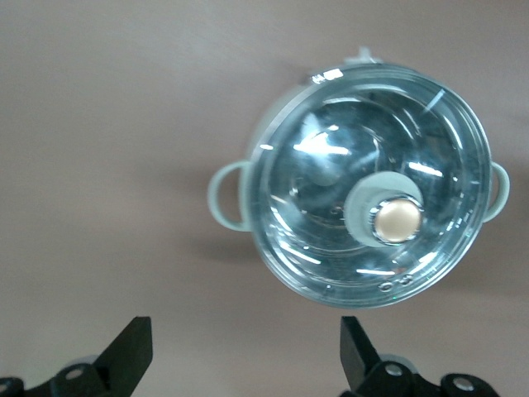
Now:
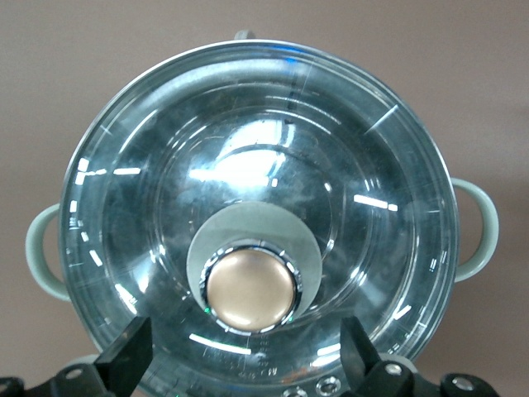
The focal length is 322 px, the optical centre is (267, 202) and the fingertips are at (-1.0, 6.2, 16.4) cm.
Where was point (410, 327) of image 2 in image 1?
[458, 237]
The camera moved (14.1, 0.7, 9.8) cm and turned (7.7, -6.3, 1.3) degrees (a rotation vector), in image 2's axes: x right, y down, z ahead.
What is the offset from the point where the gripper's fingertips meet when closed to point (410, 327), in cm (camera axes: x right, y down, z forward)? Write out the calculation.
Same point in image 1: (458, 237)
Lens distortion: small
Without the rotation = (458, 237) rotated by (-7.7, 6.3, -1.3) degrees = (516, 281)
Disparity in x = 516 - 410 = 106 px
Pixels from centre = 516 - 267 = 249 px
Depth = (focal length * move right - pixels from centre * move ahead) / disparity = (322 * 14.1 - 249 * 9.8) / 106 = (4540.2 - 2440.2) / 106 = 2100 / 106 = 19.8 cm
Right of the camera ≈ 8.9 cm
Down from the camera ≈ 7.8 cm
From the fingertips = (right, down, depth) - fingertips = (8.9, 7.8, 19.8) - (-1.0, 6.2, 16.4) = (9.9, 1.6, 3.4) cm
Between the fingers? no
